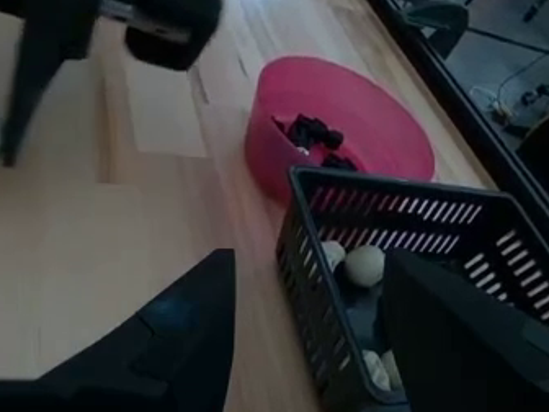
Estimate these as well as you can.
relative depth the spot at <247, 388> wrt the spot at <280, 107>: -12.4 cm
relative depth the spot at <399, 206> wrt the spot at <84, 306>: 6.9 cm
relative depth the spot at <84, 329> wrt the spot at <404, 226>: -8.5 cm
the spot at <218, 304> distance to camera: 8.2 cm
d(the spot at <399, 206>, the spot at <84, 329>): 16.9 cm
